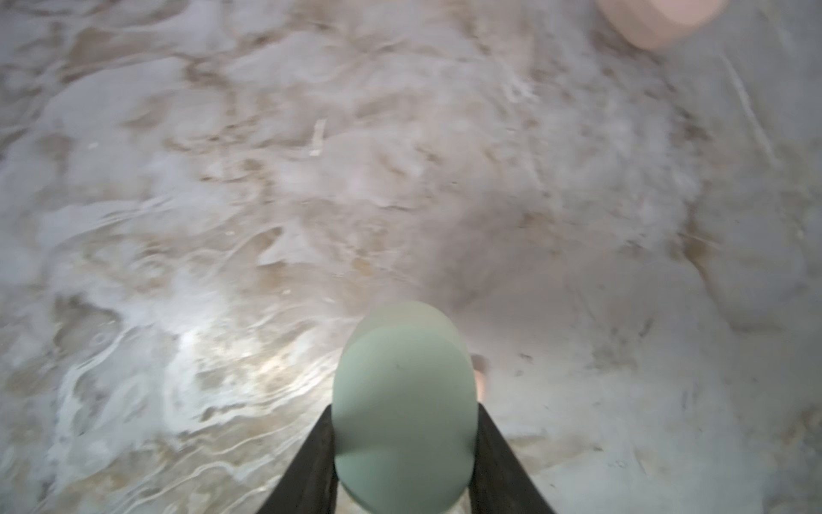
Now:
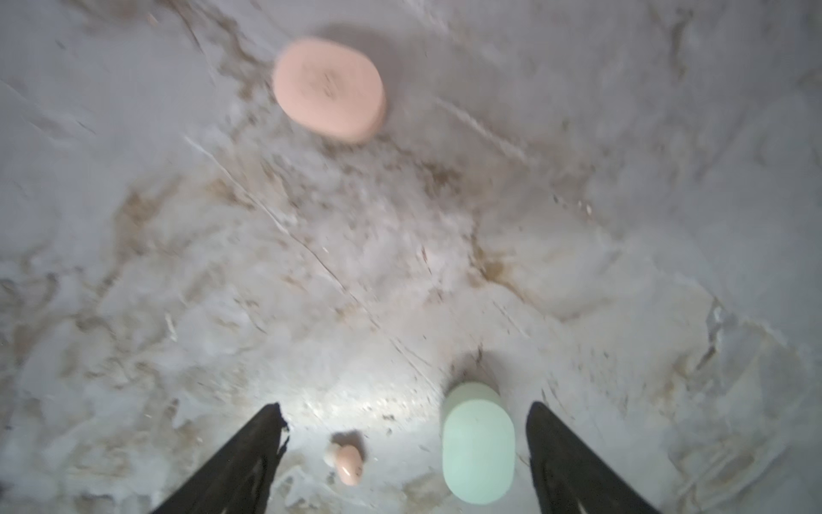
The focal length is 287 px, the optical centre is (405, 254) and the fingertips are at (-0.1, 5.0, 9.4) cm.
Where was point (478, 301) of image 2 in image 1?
[668, 273]
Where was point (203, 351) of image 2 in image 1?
[346, 187]
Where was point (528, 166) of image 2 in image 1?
[770, 164]
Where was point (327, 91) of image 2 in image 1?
out of view
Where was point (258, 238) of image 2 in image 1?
[476, 90]
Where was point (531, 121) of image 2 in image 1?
[791, 124]
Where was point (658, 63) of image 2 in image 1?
out of view
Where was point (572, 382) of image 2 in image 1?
[715, 394]
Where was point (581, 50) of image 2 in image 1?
out of view
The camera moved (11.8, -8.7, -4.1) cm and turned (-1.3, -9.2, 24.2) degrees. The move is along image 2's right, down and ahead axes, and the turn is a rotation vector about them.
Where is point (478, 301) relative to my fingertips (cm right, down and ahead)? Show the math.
Match in image 1: (668, 273)
Lens distortion: small
With the camera's turn undone = (668, 273) rotated by (1.3, 9.2, -24.2) degrees = (747, 129)
Shift in x = 747 - 478 = 269 px
Pixels from centre = 747 - 405 = 342 px
Depth = (focal length · move right - pixels from centre · move ahead) / shift = (287 · 11.8 - 342 · (-4.1)) / 269 = (3386.6 - (-1402.2)) / 269 = 4788.8 / 269 = 17.8 cm
Right of the camera ≈ 4.5 cm
Down from the camera ≈ 2.7 cm
Offset = (right, down, depth) - fingertips = (4.5, 2.7, 17.8) - (-0.1, 5.0, 9.4) = (4.6, -2.3, 8.4) cm
If I closed now, would that point be between the fingertips? no
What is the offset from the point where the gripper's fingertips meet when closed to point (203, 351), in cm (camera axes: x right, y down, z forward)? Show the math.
Match in image 1: (346, 187)
Lens distortion: small
With the camera's turn undone = (346, 187) rotated by (1.3, 9.2, -24.2) degrees = (368, 202)
Shift in x = 368 - 203 = 165 px
Pixels from centre = 368 - 405 = -37 px
Depth = (focal length · move right - pixels from centre · move ahead) / shift = (287 · 11.8 - (-37) · (-4.1)) / 165 = (3386.6 - 151.7) / 165 = 3234.9 / 165 = 19.6 cm
Right of the camera ≈ -13.8 cm
Down from the camera ≈ 6.2 cm
Offset = (right, down, depth) - fingertips = (-13.8, 6.2, 19.6) - (-0.1, 5.0, 9.4) = (-13.7, 1.2, 10.2) cm
If I closed now, would that point be between the fingertips? no
